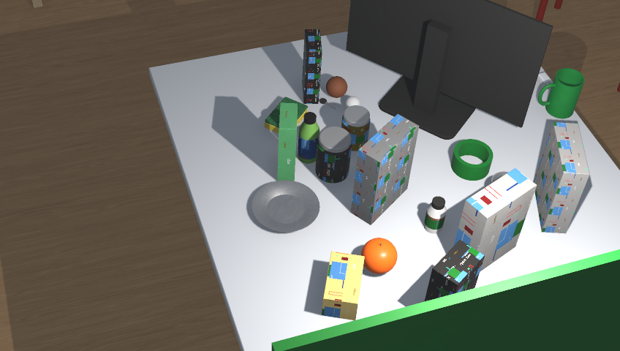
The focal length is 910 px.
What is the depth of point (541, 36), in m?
2.067
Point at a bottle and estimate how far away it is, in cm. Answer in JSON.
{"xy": [308, 138], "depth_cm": 218.7}
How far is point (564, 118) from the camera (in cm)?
240.2
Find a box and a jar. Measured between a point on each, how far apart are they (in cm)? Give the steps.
Box: pixel (384, 168), depth ≈ 200.9 cm
Jar: pixel (333, 154), depth ≈ 213.4 cm
Offset in the image plane ≈ 11.3 cm
Depth offset = 213.4 - 200.9 = 12.5 cm
Total distance = √(offset in the image plane² + depth offset²) = √(11.3² + 12.5²) = 16.9 cm
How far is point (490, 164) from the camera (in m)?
2.242
